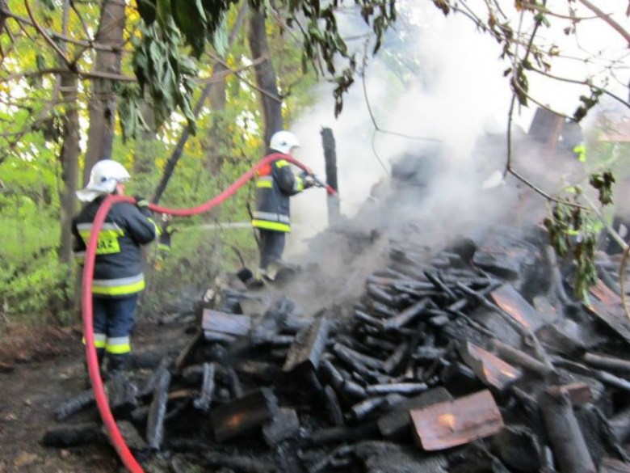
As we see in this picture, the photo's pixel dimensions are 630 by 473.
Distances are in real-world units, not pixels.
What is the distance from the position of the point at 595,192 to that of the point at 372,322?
5667mm

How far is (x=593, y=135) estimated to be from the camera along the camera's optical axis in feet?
33.9

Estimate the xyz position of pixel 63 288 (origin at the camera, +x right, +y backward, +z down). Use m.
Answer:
(-3.18, -6.63, 0.65)

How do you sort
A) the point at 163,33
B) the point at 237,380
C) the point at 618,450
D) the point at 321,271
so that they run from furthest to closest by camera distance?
the point at 321,271, the point at 237,380, the point at 618,450, the point at 163,33

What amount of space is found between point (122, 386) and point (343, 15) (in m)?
11.7

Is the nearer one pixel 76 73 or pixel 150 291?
pixel 76 73

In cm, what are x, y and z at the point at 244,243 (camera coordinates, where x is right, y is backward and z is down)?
(-128, -949, 13)

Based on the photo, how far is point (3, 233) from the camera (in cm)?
735

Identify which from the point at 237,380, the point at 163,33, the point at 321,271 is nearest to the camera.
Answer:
the point at 163,33

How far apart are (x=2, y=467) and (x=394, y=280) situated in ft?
11.6

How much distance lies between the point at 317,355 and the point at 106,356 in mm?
2188

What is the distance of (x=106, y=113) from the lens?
316 cm

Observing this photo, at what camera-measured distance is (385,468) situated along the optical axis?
10.4 feet

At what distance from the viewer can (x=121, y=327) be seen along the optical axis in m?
4.82

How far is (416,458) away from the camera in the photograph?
324 cm

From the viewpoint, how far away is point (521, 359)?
3.92 m

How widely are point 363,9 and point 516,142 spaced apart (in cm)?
517

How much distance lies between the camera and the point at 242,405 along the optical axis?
3699mm

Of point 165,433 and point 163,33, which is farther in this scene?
point 165,433

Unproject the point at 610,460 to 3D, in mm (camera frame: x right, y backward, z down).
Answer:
(1835, -3266, 1391)

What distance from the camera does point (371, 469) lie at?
318cm

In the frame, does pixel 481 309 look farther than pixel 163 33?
Yes

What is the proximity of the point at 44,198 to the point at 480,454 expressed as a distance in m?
7.15
